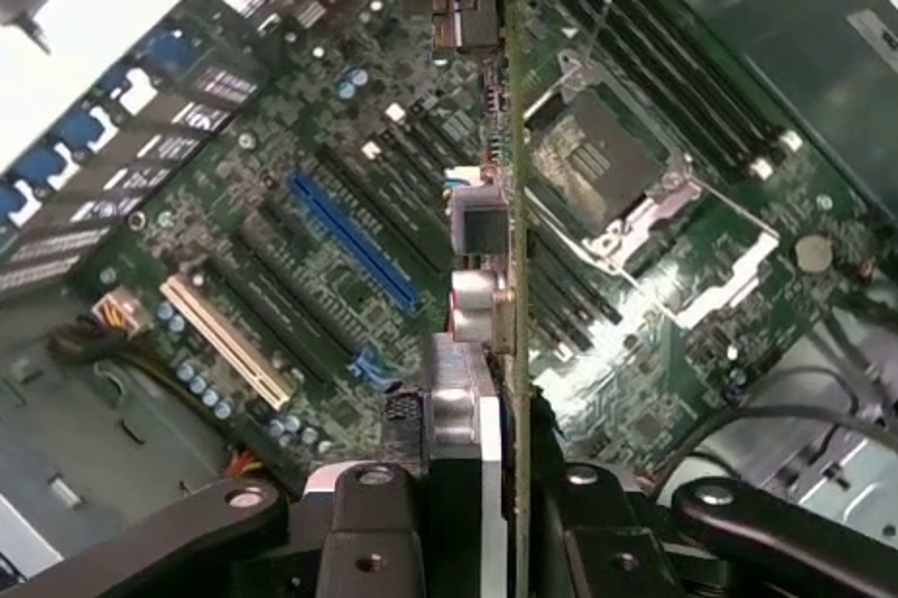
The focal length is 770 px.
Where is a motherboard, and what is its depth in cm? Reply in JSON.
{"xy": [691, 237], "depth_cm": 39.2}
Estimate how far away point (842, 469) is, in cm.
31.5
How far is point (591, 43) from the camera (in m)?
0.389
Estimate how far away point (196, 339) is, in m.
0.389
